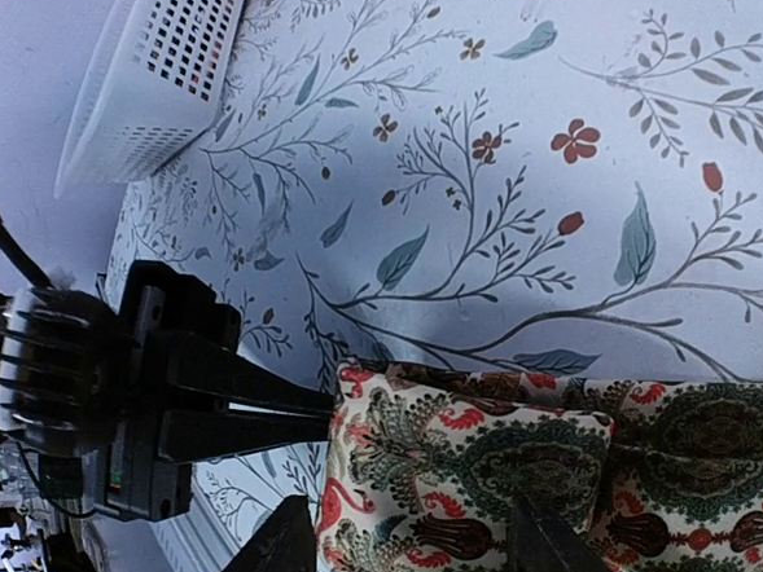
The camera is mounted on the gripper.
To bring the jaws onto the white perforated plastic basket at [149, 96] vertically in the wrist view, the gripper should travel 10 cm up.
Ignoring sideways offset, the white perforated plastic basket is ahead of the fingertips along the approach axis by 23 cm.
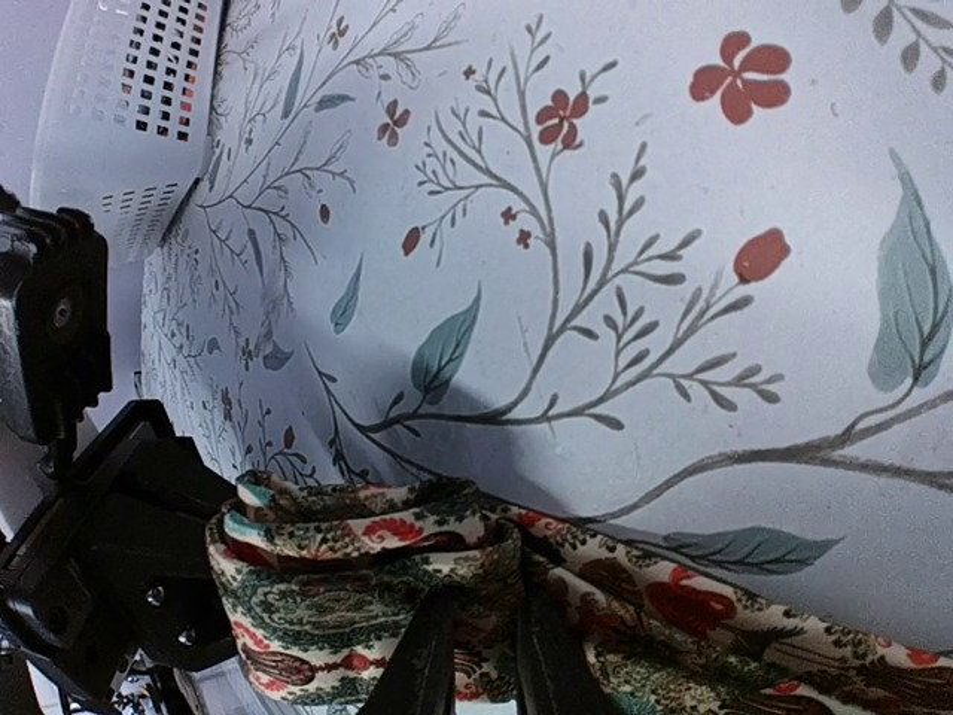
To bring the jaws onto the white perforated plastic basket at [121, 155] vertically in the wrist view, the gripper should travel 9 cm up.
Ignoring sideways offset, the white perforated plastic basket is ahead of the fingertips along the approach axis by 18 cm.
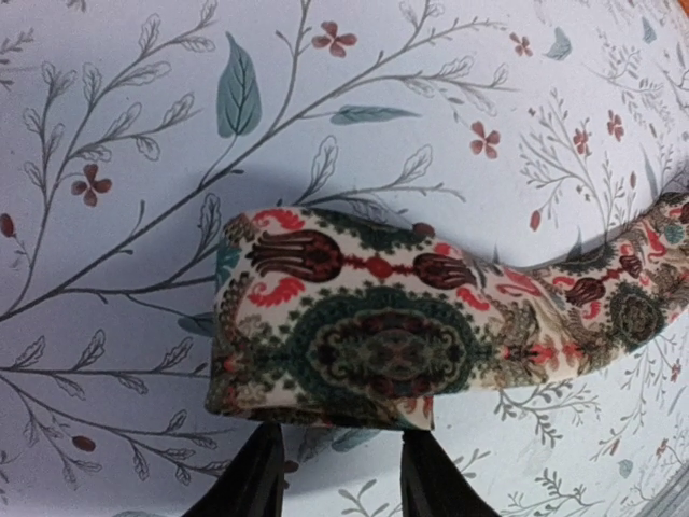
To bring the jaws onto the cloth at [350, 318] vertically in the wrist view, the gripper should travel 4 cm up.
